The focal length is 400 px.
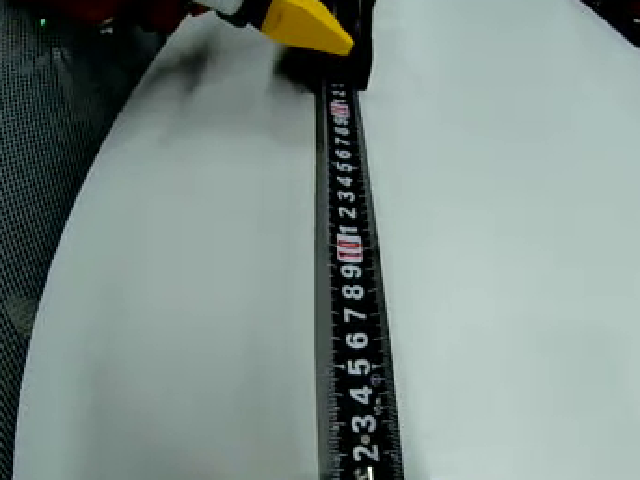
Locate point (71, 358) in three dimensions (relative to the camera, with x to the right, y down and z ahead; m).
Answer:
(-0.119, 0.050, 0.154)

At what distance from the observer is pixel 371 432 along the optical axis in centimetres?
11.3

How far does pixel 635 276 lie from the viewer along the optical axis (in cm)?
15.3

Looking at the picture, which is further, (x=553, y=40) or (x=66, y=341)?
(x=553, y=40)

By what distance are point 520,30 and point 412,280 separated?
0.302 metres

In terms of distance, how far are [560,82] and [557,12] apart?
0.199 meters

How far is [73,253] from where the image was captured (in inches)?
7.47

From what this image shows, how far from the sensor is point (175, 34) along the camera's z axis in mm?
354

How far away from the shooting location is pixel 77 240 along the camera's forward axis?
0.195 metres

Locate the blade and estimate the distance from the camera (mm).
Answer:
[352, 309], 141 mm

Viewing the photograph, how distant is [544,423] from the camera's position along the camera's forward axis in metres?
0.121

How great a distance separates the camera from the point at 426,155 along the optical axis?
0.672 ft

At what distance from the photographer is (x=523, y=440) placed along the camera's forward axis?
0.119m

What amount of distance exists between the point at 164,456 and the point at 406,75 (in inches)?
10.35

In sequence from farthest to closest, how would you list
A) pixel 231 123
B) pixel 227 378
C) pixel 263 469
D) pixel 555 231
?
pixel 231 123 → pixel 555 231 → pixel 227 378 → pixel 263 469

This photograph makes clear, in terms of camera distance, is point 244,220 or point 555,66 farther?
point 555,66

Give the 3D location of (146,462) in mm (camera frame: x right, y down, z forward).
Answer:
(-71, 83, 126)

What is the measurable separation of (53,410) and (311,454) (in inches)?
4.85
